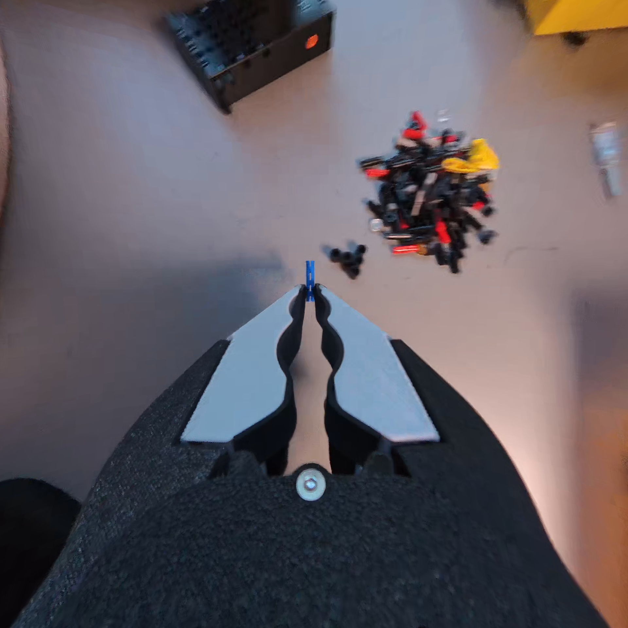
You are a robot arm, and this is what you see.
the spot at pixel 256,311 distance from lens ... 0.176 m
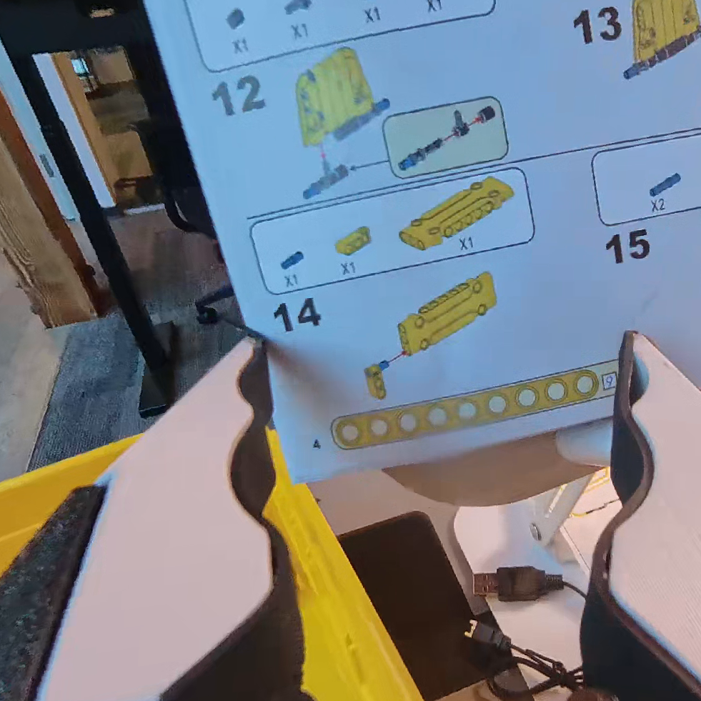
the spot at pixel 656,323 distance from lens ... 0.145 m
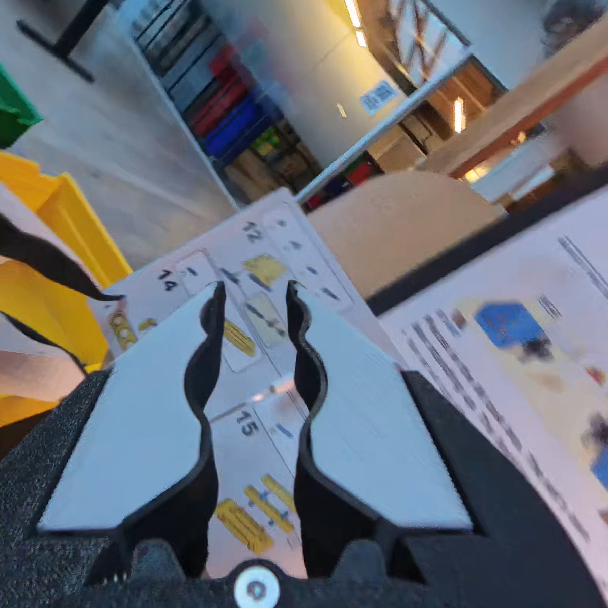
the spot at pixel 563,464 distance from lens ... 0.193 m
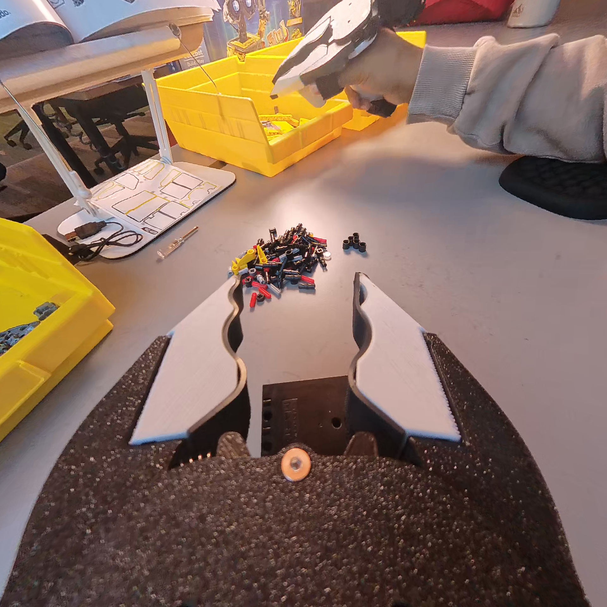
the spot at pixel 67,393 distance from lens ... 0.203 m
